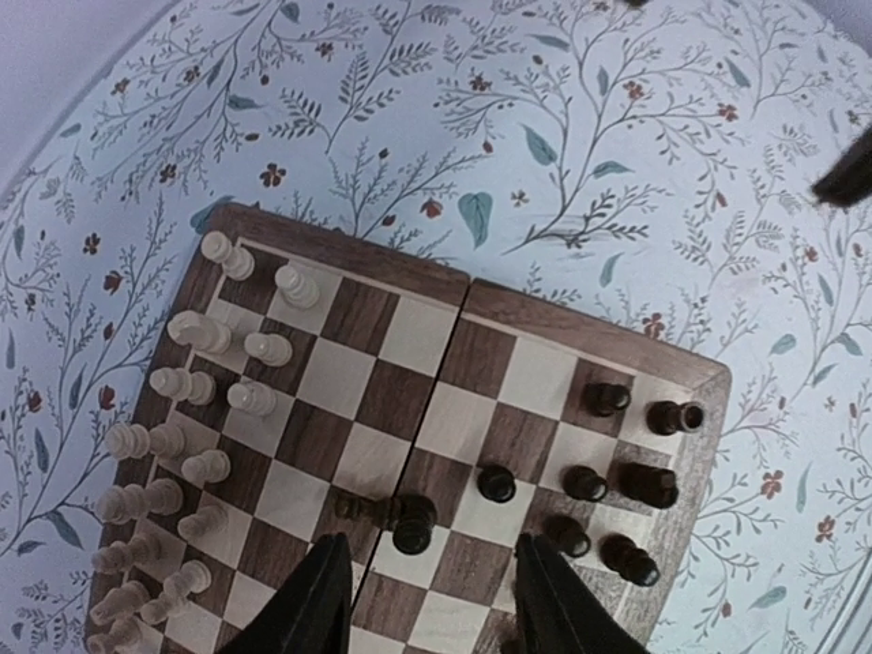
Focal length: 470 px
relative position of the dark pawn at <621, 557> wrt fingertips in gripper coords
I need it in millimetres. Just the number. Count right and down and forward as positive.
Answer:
+78, +72, +44
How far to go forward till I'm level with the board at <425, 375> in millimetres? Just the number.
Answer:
113
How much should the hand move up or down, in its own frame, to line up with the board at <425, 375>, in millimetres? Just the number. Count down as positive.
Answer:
+24
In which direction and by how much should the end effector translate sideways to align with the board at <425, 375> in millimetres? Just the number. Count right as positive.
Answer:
-4
